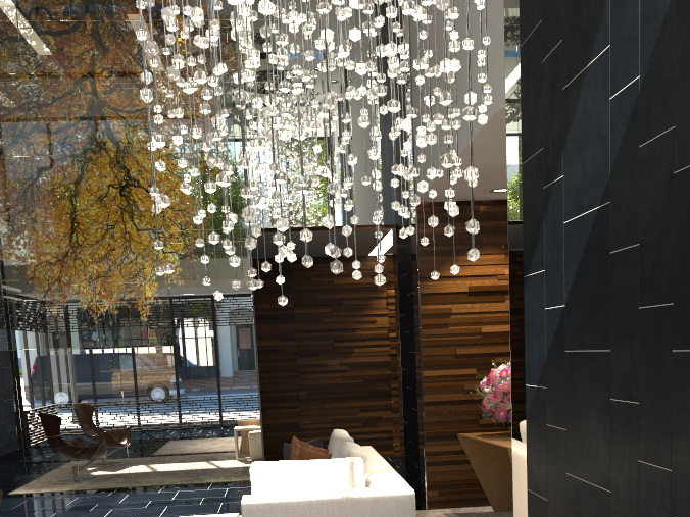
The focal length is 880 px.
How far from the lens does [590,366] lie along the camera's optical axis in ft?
11.9

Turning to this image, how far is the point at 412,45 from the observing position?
26.9ft

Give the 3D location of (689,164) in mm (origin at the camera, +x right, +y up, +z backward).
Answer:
(1052, 278, -2813)

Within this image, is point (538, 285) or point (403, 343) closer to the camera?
point (538, 285)

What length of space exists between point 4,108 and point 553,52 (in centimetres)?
582

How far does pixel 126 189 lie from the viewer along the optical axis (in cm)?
849

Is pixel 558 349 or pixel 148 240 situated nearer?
pixel 558 349

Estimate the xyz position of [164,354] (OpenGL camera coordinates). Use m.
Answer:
(-1.87, -0.99, -9.27)

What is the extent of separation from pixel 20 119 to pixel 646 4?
657cm

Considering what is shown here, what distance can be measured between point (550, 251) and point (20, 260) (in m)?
5.69

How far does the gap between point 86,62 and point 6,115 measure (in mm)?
847

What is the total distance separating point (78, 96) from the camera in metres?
8.55

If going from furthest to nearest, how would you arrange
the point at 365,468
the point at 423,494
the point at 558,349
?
the point at 423,494, the point at 365,468, the point at 558,349

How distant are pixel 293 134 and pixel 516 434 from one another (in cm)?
550

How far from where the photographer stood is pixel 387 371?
1231 cm

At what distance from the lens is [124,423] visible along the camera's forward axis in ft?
30.1

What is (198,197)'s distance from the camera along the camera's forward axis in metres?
8.54

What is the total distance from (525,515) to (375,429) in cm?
773

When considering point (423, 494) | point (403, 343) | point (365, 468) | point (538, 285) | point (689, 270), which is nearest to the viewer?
point (689, 270)

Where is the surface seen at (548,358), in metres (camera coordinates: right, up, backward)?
(0.97, -0.47, -4.20)

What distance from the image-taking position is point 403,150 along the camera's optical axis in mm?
3958

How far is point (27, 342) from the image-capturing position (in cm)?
828

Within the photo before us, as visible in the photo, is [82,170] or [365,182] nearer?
[365,182]
